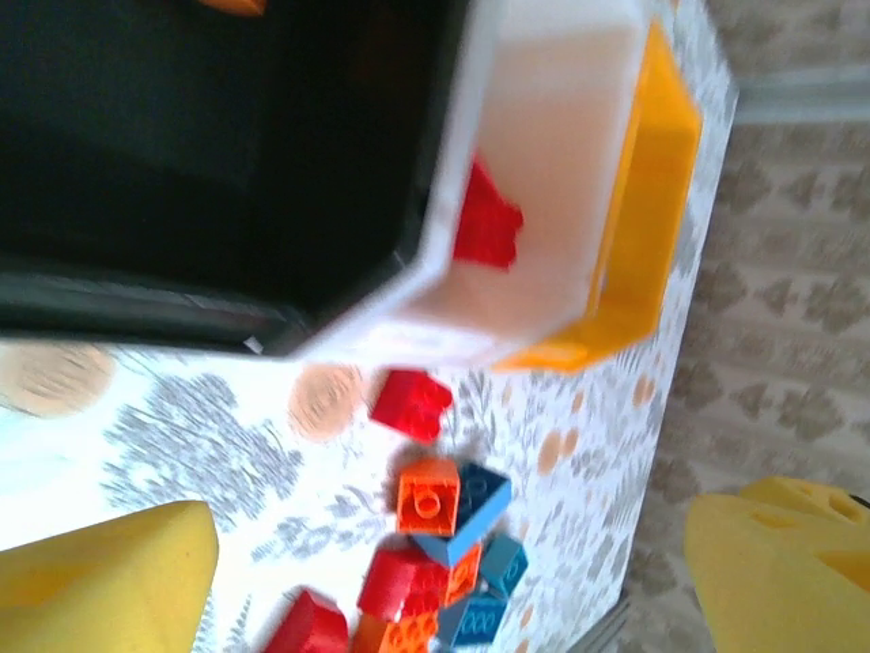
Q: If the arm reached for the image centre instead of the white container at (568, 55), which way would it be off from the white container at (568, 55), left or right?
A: left
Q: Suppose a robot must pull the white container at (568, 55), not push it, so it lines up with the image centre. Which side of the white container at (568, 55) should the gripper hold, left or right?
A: left
